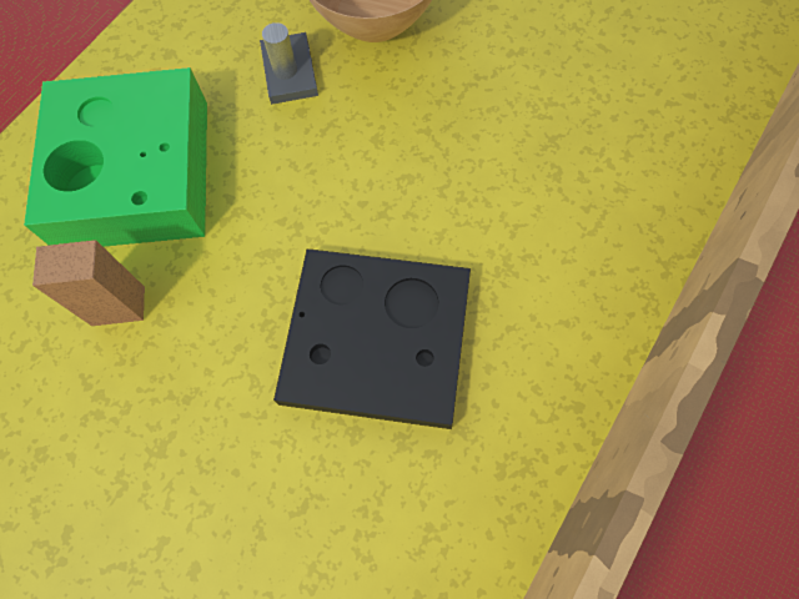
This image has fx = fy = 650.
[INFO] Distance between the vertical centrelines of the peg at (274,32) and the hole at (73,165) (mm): 225 mm
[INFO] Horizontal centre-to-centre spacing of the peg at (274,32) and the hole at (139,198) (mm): 207 mm
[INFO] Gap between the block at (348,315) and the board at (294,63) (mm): 183 mm
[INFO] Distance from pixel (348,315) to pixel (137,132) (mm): 262 mm
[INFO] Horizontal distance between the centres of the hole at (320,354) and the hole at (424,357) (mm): 89 mm
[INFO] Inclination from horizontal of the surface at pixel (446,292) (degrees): 0 degrees
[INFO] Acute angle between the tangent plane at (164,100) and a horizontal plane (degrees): 0 degrees
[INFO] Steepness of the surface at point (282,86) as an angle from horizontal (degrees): 1 degree
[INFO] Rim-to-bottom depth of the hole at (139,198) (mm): 10 mm
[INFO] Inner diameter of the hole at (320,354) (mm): 18 mm
